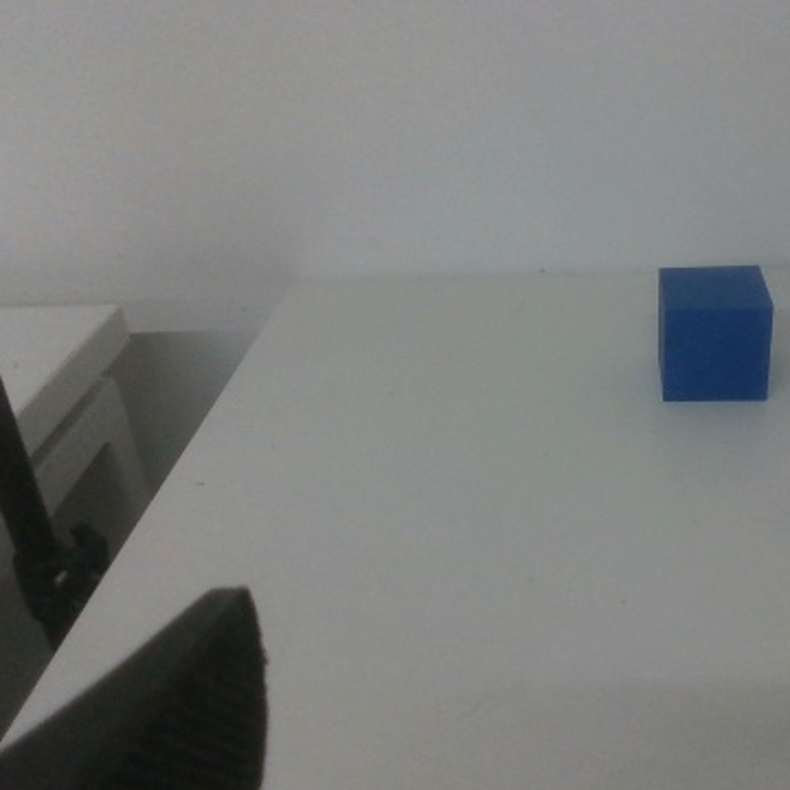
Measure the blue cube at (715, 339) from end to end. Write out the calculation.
Physical size ≈ 6.4 cm
Edges: (715, 268), (715, 400)
Apparent size = 400 - 268 = 132 px
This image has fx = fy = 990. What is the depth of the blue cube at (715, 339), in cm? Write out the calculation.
Distance = focal length × physical size / apparent size = 990 × 6.4 / 132 = 48.0 cm
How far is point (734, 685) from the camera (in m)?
0.324
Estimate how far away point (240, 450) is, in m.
0.470
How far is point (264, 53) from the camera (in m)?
0.572
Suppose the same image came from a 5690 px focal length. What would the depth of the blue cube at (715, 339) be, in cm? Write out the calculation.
Distance = focal length × physical size / apparent size = 5690 × 6.4 / 132 = 275.9 cm
